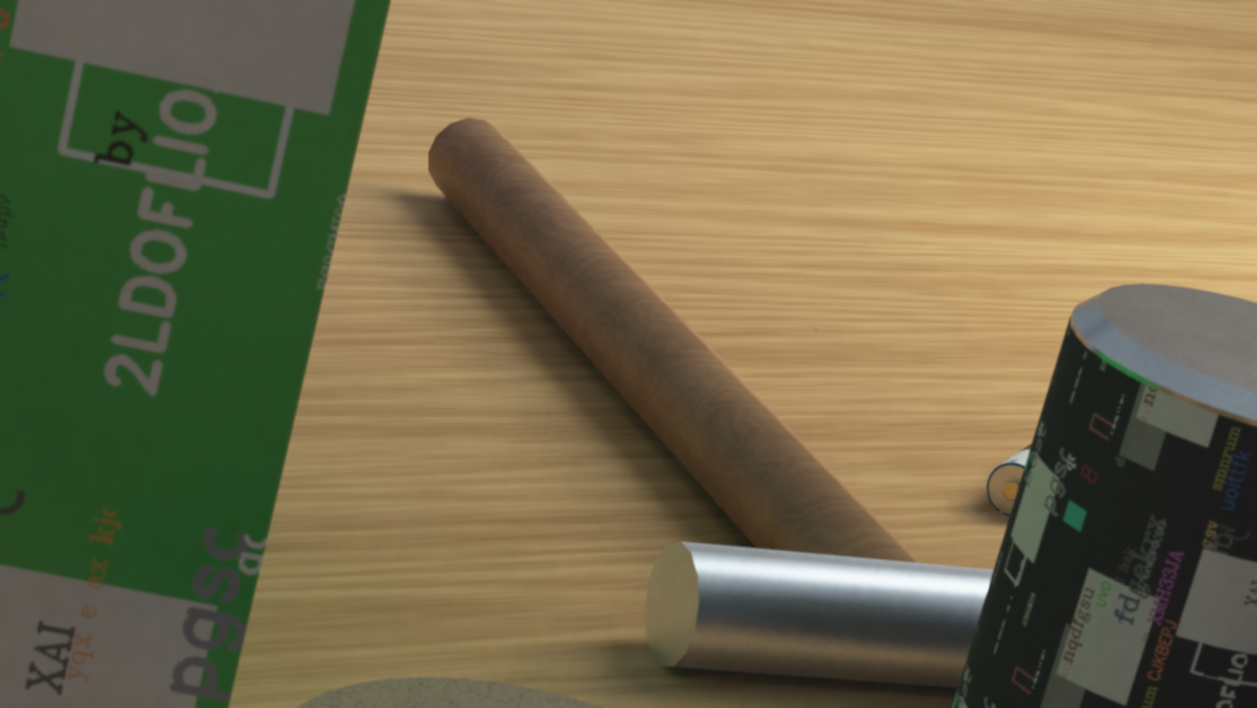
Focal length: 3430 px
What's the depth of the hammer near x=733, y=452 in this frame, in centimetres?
81.0 centimetres from the camera.
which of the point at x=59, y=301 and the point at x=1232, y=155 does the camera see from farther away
The point at x=1232, y=155.
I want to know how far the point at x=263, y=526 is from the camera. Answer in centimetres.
The camera is 58.2 centimetres from the point at x=263, y=526.
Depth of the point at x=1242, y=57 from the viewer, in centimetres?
Looks like 154.9 centimetres.
